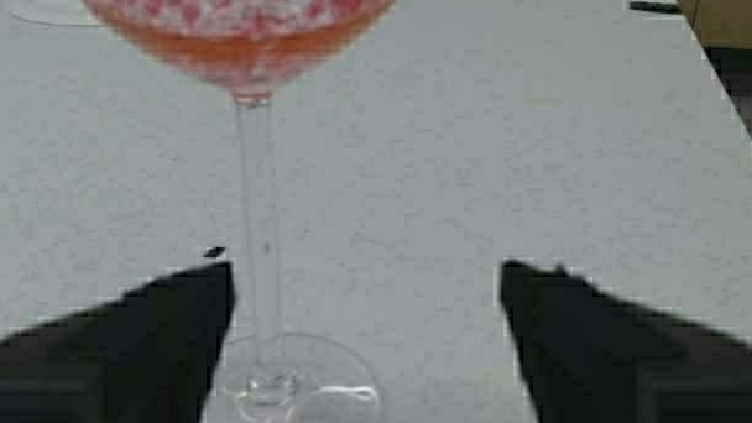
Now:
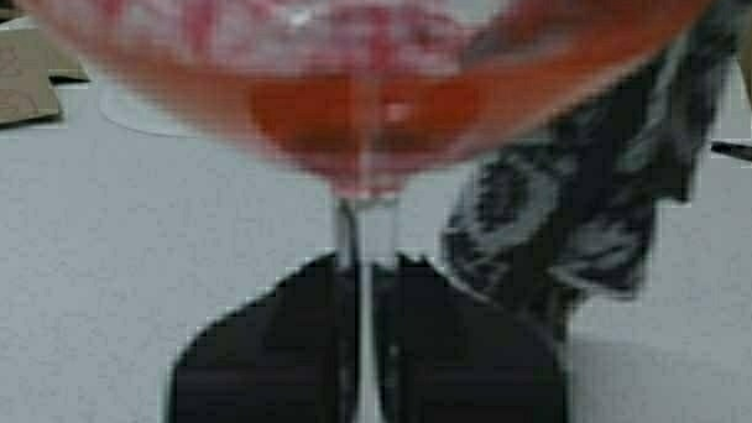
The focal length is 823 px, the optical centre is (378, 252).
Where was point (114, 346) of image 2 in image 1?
[38, 159]
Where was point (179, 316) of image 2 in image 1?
[106, 132]
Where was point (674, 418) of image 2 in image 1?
[622, 163]
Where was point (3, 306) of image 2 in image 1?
out of view
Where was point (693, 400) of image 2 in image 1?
[637, 150]
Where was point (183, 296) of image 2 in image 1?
[107, 118]
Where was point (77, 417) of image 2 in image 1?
[4, 212]
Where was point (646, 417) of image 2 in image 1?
[594, 165]
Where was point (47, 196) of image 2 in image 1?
out of view
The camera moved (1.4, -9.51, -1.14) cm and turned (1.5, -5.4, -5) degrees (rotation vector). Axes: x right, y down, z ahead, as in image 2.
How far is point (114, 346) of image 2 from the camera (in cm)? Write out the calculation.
In image 1: (38, 159)
Lens distortion: small
With the camera's turn undone = (38, 159) rotated by (-1.5, 5.4, 5) degrees = (134, 159)
Parallax in y = 159 - 346 = -187 px
Pixels from centre = 159 - 252 = -93 px
Depth = (focal length * move down - pixels from centre * move ahead) / parallax = (823 * (-9.51) - (-93) * (-1.14)) / (-187) = (-7826.73 - 106.02) / (-187) = -7932.75 / (-187) = 42.4 cm
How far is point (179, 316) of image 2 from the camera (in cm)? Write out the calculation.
In image 1: (106, 132)
Lens distortion: small
With the camera's turn undone = (106, 132) rotated by (-1.5, 5.4, 5) degrees = (201, 137)
Parallax in y = 137 - 316 = -179 px
Pixels from centre = 137 - 252 = -115 px
Depth = (focal length * move down - pixels from centre * move ahead) / parallax = (823 * (-9.51) - (-115) * (-1.14)) / (-179) = (-7826.73 - 131.1) / (-179) = -7957.83 / (-179) = 44.5 cm
